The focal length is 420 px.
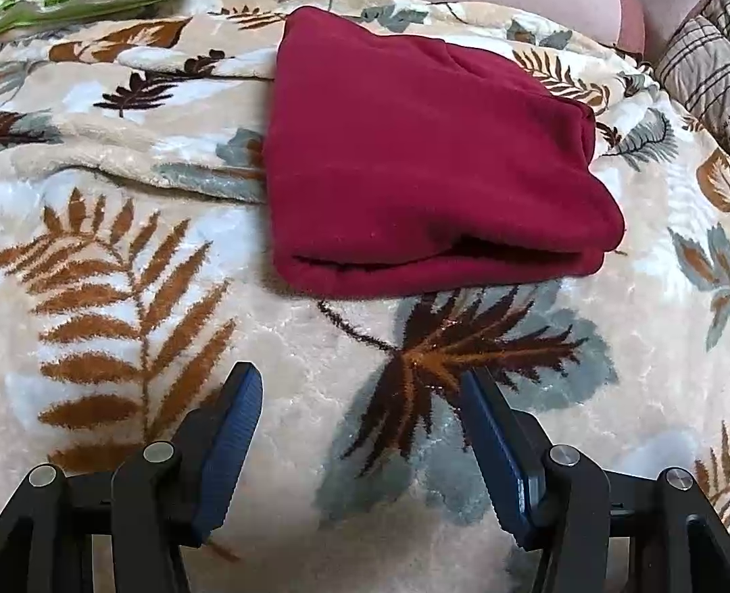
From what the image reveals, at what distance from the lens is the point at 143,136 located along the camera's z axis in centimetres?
21.7

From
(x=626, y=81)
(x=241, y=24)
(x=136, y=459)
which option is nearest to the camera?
(x=136, y=459)

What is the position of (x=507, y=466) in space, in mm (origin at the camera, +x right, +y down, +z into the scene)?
(30, 36, 79)

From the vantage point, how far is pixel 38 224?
0.555 ft

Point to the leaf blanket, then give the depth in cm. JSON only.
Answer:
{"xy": [108, 266], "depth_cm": 16.6}

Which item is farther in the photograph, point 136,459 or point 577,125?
point 577,125

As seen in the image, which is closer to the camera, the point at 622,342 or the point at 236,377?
the point at 236,377

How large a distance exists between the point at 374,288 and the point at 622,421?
0.14 metres

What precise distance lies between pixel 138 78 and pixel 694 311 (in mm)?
460

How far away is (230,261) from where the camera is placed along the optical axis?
18.5 cm

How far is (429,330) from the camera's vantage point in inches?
7.12

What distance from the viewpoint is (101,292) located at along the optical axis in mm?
159

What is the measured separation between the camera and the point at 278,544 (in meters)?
0.12

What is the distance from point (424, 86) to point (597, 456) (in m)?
0.21

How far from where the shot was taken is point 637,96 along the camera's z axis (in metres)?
0.41

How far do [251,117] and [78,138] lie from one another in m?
0.12

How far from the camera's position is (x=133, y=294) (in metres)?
0.16

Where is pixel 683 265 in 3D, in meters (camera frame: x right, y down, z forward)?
(0.235, -0.019, 0.241)

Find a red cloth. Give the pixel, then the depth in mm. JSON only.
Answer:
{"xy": [432, 158], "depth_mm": 181}
